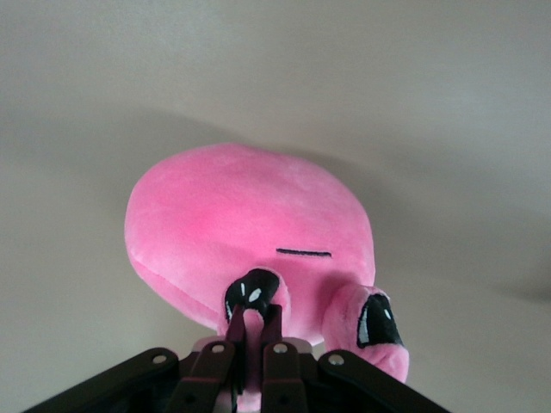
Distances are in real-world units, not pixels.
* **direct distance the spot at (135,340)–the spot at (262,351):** 0.46 m
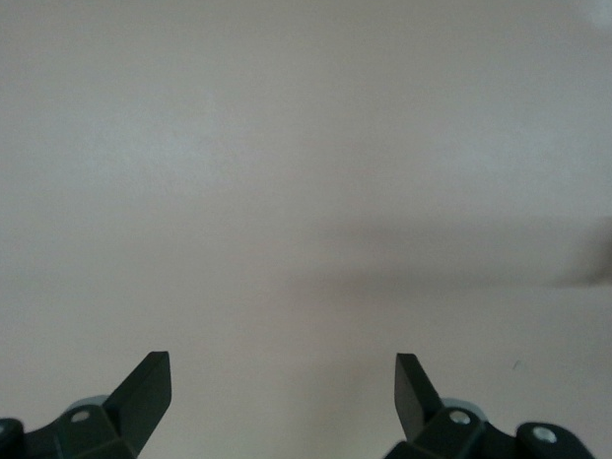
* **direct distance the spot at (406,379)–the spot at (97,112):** 0.62 m
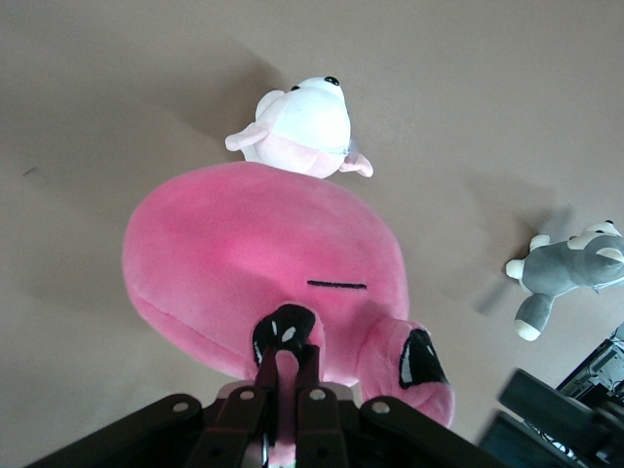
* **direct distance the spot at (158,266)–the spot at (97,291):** 0.43 m
